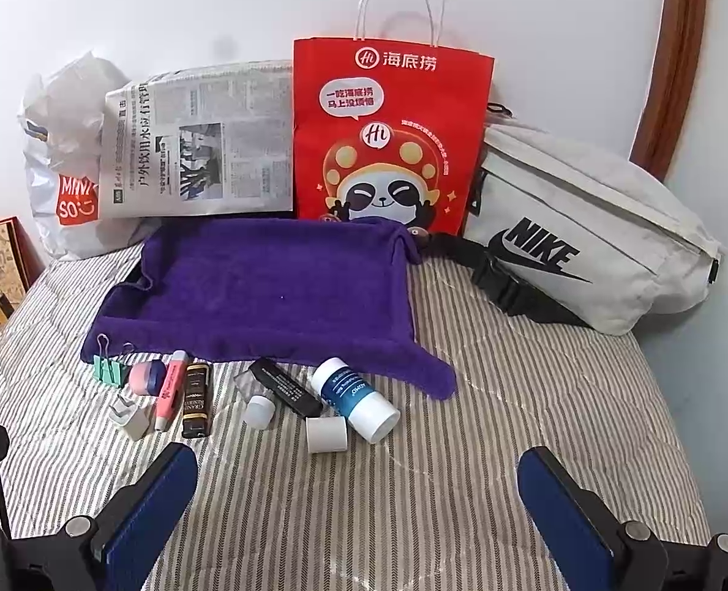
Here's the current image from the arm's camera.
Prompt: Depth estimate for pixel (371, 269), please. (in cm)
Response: around 46.4 centimeters

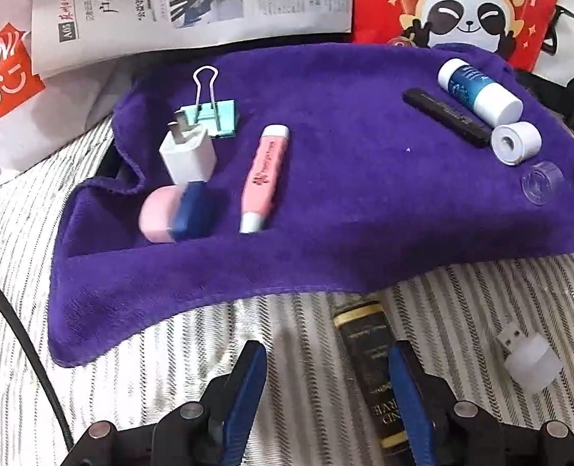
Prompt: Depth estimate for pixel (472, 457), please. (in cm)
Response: around 4.8 centimeters

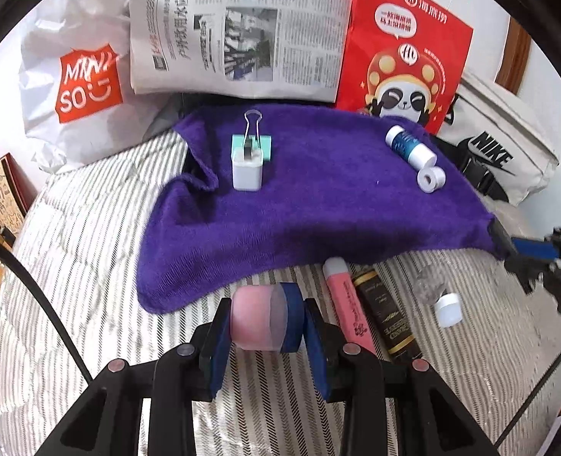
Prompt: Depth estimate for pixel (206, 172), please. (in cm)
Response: around 19.0 centimeters

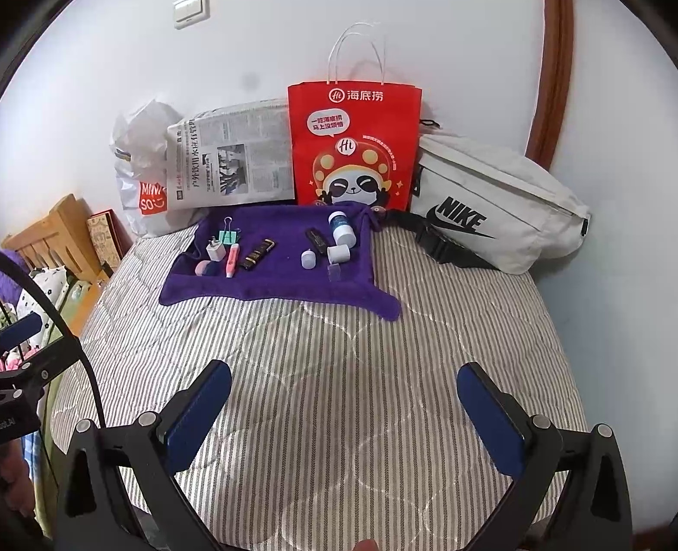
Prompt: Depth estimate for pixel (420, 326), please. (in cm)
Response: around 35.1 centimeters

